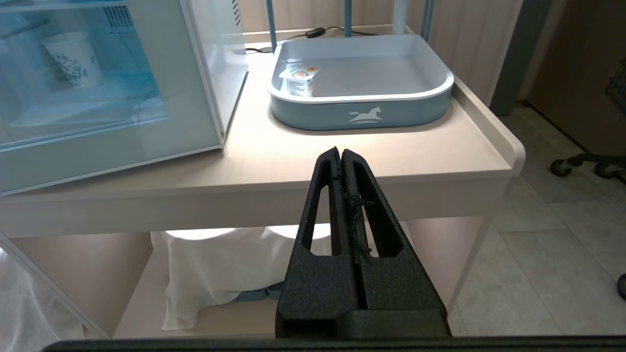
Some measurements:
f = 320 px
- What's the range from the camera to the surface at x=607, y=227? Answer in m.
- about 1.479m
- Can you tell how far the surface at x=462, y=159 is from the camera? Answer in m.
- about 0.472m
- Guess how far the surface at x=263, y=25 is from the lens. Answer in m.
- about 0.987m
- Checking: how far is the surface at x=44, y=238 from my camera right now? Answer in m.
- about 0.615m
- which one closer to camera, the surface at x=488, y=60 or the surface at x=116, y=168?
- the surface at x=116, y=168
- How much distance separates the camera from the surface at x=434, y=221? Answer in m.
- about 0.771m
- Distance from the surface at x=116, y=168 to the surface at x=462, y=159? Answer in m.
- about 0.534m
